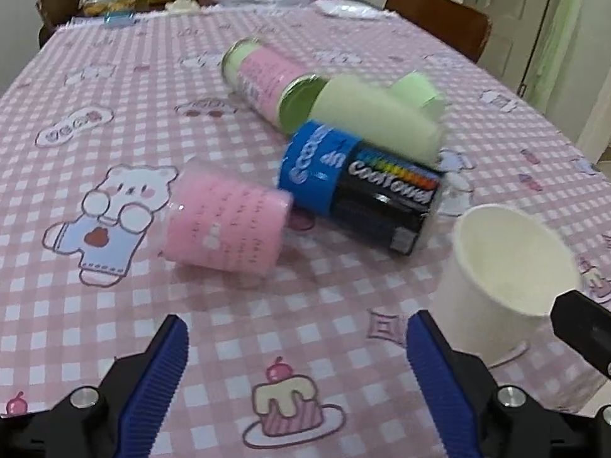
How much is the width of the CoolTowel can at pixel <384, 197>? In centimeters, please.
=> 5.9 centimeters.
Teleop here, how wide is the pink cup at pixel <223, 223> so I can set the jaws? In centimeters, please.
=> 6.6 centimeters.
Work out how long the CoolTowel can at pixel <384, 197> is. In centimeters, please.
=> 10.8 centimeters.
I want to know how far the white paper cup at pixel <506, 271> is from the camera. In centimeters, please.
=> 19.9 centimeters.
